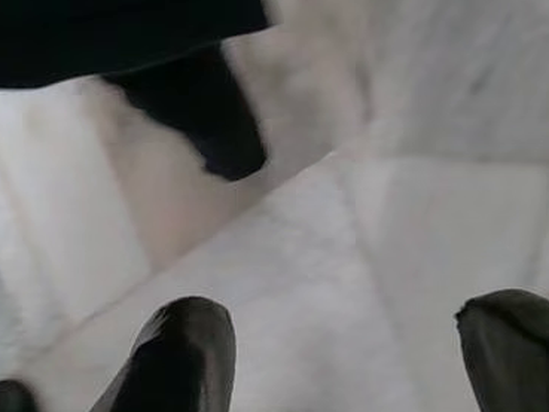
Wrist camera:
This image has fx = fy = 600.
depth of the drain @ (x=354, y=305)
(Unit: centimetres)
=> not in this picture
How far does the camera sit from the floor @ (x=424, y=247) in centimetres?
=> 65.3
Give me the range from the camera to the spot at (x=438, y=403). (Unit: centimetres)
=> 62.1
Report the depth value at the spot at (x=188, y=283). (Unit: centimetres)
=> 66.3
